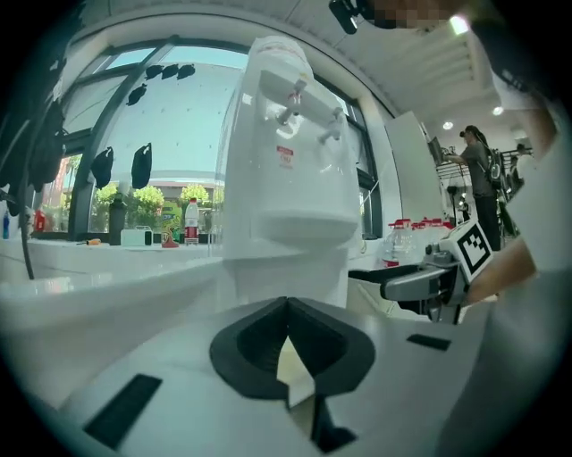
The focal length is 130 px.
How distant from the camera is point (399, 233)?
773 millimetres

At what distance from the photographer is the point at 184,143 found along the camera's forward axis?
0.655 metres

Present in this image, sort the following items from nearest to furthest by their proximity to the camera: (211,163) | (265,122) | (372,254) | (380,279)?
(265,122) → (380,279) → (211,163) → (372,254)

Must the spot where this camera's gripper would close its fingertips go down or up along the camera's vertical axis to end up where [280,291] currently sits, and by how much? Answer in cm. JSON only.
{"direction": "down", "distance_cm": 5.5}

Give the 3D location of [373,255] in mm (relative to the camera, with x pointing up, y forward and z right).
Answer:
(-197, 868, 640)

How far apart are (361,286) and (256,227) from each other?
0.577 m

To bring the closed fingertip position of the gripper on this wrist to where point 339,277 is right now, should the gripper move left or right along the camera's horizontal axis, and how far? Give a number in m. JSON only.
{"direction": "right", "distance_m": 0.128}

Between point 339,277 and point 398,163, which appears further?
point 398,163

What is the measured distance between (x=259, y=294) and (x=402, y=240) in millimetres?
1008

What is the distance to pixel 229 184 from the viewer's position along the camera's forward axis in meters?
0.144

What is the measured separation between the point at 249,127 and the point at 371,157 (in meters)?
1.939

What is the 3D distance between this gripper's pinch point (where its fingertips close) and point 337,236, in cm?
15.2

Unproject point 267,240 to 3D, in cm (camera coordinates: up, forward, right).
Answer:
(-1.4, 16.1, -2.1)

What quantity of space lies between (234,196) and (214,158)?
2.697ft

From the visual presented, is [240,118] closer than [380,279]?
Yes

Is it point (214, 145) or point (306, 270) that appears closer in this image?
point (306, 270)

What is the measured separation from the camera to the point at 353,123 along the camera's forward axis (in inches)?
54.87

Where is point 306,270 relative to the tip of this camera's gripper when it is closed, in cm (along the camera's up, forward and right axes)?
(-2.8, 14.2, 3.3)

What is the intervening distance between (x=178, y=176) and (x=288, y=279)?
0.863m

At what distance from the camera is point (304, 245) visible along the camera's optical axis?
0.631 ft

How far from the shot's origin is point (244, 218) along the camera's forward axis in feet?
0.488

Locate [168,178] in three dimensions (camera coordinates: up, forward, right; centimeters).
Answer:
(29.4, 62.3, -68.4)

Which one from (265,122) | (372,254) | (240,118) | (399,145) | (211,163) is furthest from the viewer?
(399,145)

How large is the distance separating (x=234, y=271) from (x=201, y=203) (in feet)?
2.415

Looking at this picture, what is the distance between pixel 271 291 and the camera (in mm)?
210

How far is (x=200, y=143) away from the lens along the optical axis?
2.300 ft

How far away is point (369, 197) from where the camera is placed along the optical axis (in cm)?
155.4
